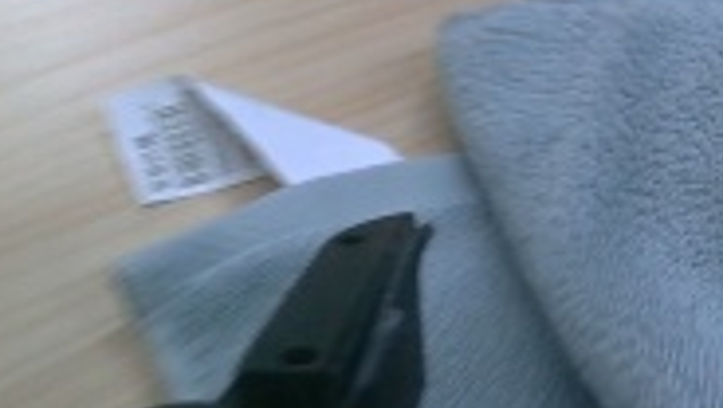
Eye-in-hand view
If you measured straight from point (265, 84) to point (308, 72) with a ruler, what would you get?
About 1.2 centimeters apart.
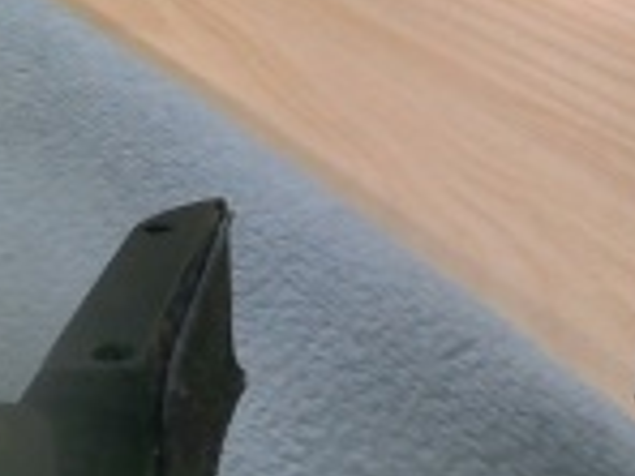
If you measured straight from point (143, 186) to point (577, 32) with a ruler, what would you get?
About 10.7 centimeters apart.
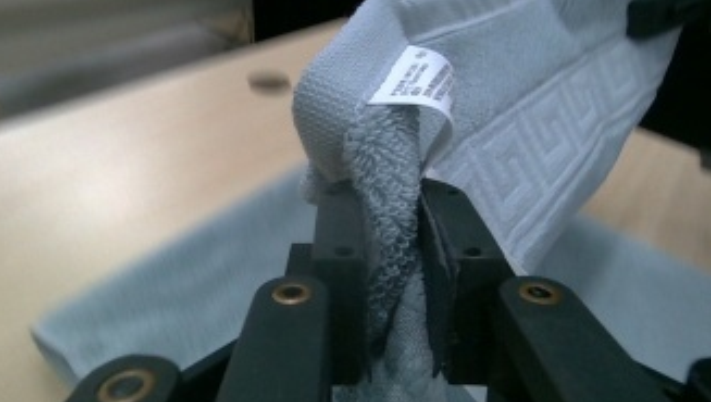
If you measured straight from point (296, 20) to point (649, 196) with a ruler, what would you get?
About 130.6 centimeters apart.
